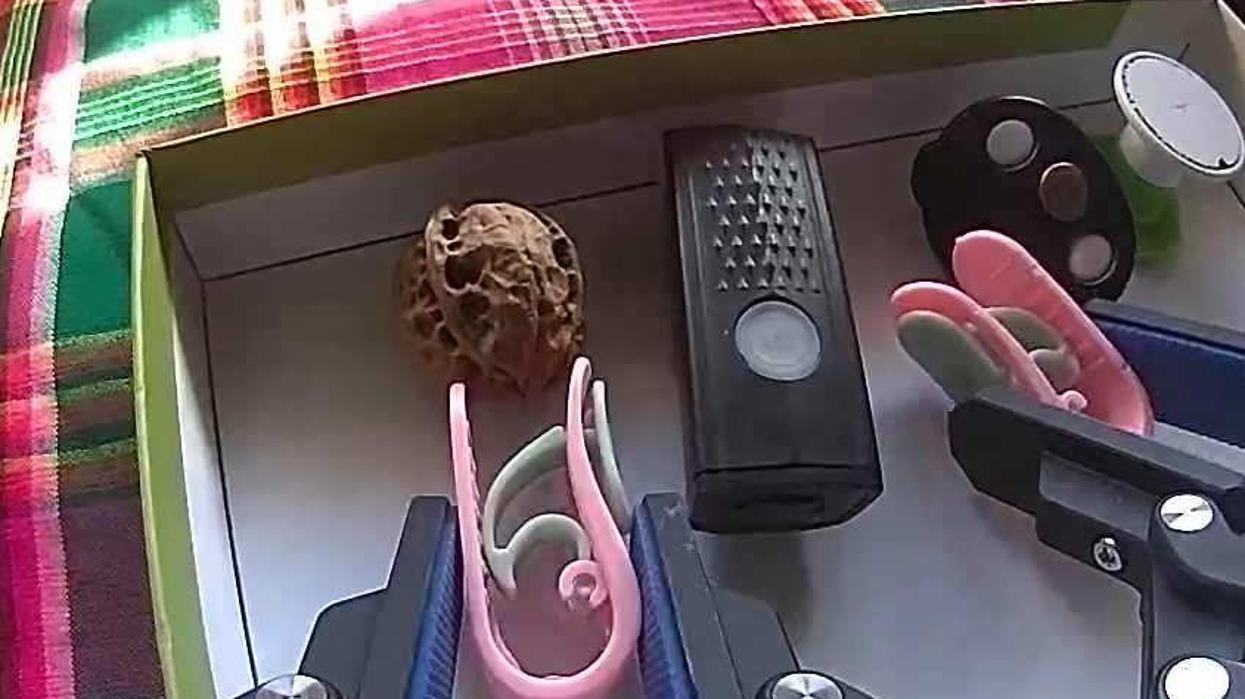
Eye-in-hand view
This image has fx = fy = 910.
For the black remote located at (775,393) to have a larger x coordinate than the walnut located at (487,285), which way must the x-axis increase across the image: right or left?
A: right
B: left
A

Picture this frame reflected across its horizontal center line. On which side of the black remote, left or right, does the walnut land?
A: left
B: right
A

If a scanner read this picture from top to bottom, which of the walnut or the black remote would get scanned first?
A: the black remote
B: the walnut
B

